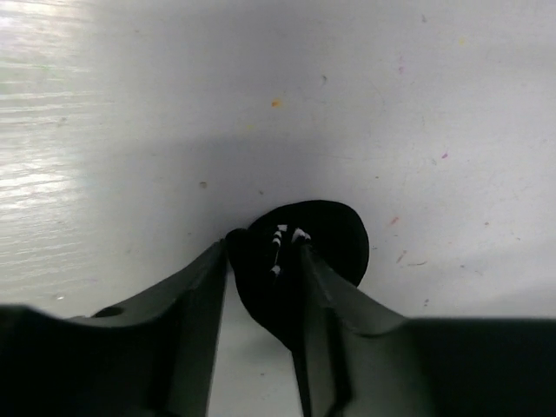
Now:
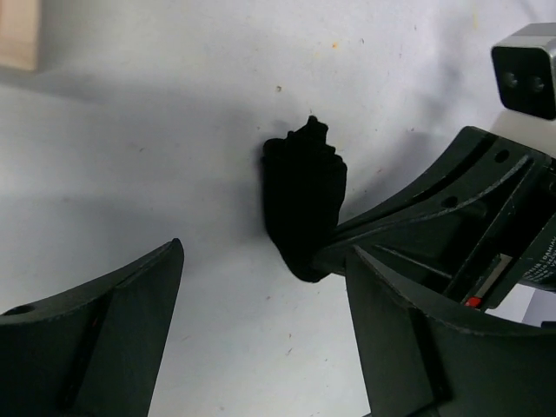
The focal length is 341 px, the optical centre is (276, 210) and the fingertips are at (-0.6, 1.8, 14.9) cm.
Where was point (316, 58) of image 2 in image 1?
[249, 130]
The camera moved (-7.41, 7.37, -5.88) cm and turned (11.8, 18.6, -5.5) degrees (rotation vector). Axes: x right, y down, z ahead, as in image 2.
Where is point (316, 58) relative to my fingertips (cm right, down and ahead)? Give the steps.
Match in image 1: (249, 130)
Lens distortion: small
With the camera's turn undone = (249, 130) rotated by (-11.8, -18.6, 5.5) degrees = (138, 191)
Parallax in x = 138 − 316 = -178 px
Pixels from centre = 138 − 276 = -138 px
Depth = (focal length × move right − pixels from centre × move ahead) / parallax = (341 × (-7.41) − (-138) × (-5.88)) / (-178) = (-2526.81 − 811.44) / (-178) = -3338.25 / (-178) = 18.8 cm
Right of the camera = (x − centre x) × depth / focal length = (316 − 276) × 18.8 / 341 = 2.2 cm
Down from the camera = (y − centre y) × depth / focal length = (58 − 210) × 18.8 / 341 = -8.4 cm
From the fingertips = (right, down, depth) − fingertips = (2.2, -8.4, 18.8) − (-0.6, 1.8, 14.9) = (2.8, -10.2, 3.9) cm
Between the fingers? no
